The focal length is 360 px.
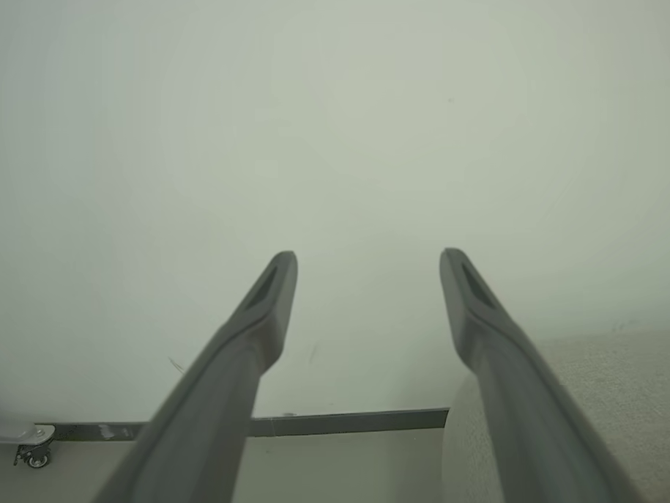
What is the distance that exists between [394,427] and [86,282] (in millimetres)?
621

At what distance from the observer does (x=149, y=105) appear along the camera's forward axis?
0.525 metres

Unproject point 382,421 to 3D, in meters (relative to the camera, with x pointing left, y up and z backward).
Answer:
(-0.093, -0.331, -0.704)

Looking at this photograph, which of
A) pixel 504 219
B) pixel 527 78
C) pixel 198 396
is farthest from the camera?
pixel 504 219

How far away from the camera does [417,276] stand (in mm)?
589

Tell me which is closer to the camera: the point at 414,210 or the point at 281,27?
the point at 281,27

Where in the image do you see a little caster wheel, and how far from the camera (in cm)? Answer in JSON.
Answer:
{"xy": [35, 455], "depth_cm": 70.3}

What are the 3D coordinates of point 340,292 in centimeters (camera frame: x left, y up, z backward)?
(-1.1, -6.8, -61.1)

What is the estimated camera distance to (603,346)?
0.358 m

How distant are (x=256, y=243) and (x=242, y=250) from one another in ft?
0.093

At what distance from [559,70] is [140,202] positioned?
25.04 inches

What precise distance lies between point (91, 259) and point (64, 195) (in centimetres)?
11.2

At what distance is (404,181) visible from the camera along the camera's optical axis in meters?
0.534

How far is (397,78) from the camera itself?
48.4 centimetres

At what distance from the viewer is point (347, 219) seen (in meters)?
0.564

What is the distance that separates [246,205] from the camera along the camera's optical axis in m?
0.568

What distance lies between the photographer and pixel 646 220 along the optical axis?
0.524 meters

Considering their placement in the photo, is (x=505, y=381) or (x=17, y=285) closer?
(x=505, y=381)
